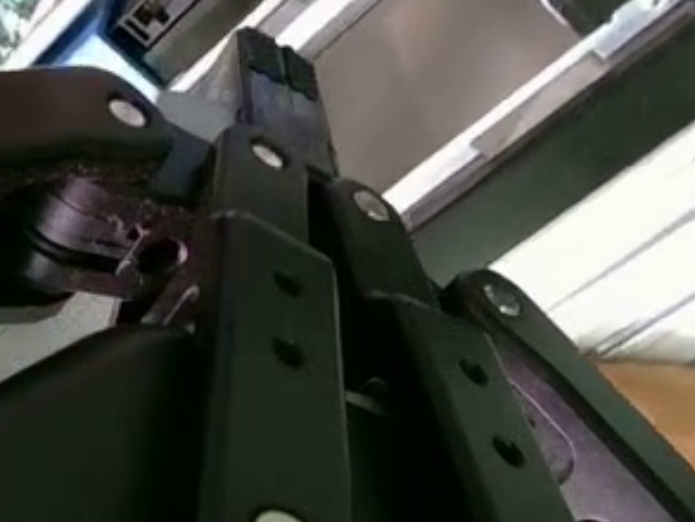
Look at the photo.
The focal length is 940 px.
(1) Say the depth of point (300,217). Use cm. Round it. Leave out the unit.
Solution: 11
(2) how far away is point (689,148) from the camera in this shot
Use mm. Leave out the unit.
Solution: 413
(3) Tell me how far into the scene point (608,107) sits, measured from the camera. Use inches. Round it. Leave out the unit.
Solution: 8
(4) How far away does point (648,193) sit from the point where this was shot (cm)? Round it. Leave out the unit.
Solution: 42
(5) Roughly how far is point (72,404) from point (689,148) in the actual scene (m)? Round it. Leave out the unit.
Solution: 0.38
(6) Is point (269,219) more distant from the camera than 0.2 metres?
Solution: no
